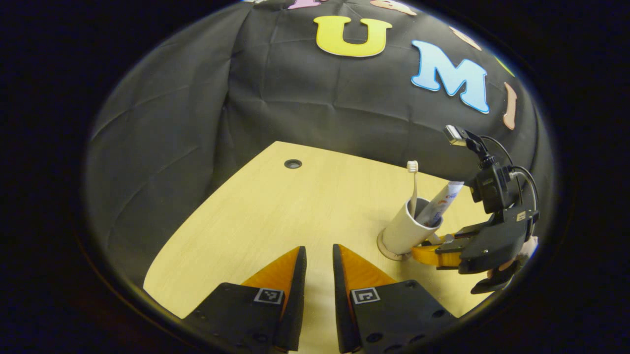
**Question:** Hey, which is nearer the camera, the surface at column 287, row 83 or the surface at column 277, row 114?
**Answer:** surface at column 287, row 83

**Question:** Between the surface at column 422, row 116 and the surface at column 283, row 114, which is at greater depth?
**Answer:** surface at column 283, row 114

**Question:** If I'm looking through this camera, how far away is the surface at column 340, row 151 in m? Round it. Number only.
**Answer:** 0.74

